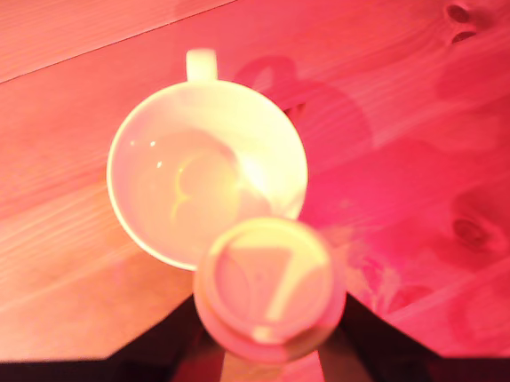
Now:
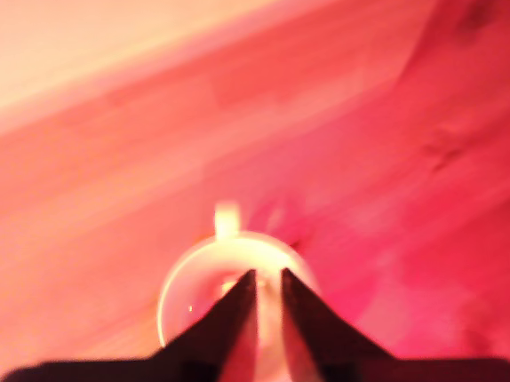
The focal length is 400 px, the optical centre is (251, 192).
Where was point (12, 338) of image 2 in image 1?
out of view
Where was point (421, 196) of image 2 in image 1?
[436, 69]
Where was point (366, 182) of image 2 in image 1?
[375, 47]
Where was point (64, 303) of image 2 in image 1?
[3, 156]
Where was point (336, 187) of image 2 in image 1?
[339, 50]
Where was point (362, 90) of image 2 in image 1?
out of view
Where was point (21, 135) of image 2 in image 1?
out of view
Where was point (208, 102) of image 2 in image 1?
out of view
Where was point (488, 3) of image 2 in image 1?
out of view
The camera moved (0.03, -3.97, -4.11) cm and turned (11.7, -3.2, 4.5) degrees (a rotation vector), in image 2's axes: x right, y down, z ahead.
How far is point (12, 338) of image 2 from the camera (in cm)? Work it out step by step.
Same point in image 1: out of view, so can't triangulate
Depth by eye ≈ 27.5 cm
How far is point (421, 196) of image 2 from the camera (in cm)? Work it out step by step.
Same point in image 1: (436, 69)
Lens distortion: small
With the camera's turn undone = (436, 69) rotated by (-11.7, 3.2, -4.5) degrees = (448, 138)
Shift in y = 138 - 196 = -58 px
Pixels from centre = 138 - 192 = -54 px
Depth = (focal length · move down - pixels from centre · move ahead) / shift = (400 · (-3.97) - (-54) · (-4.11)) / (-58) = (-1588 - 221.94) / (-58) = -1809.94 / (-58) = 31.2 cm
